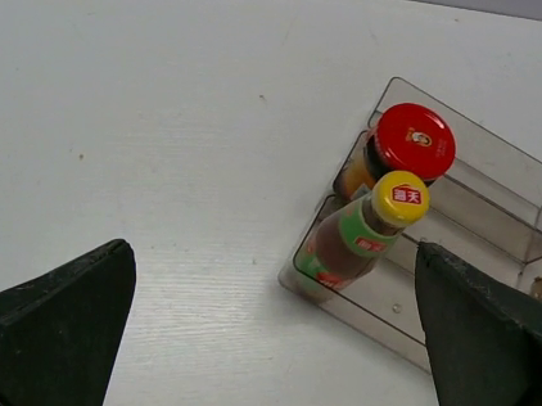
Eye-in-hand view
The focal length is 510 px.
how far away is the point at (82, 341) from the camera in this shot
(a) 3 inches
(b) 5 inches
b
Could you estimate how far the rack @ (493, 216) is from the camera?
(a) 37 inches
(b) 21 inches
(c) 63 inches
b
the depth at the point at (385, 383)?
(a) 32 inches
(b) 17 inches
b
Distance to the point at (340, 80) exceeds distance to the point at (412, 195) by how much?
(a) 22 inches
(b) 5 inches
(c) 2 inches
(d) 11 inches
d
Say the depth of the point at (194, 221).
(a) 28 inches
(b) 18 inches
b
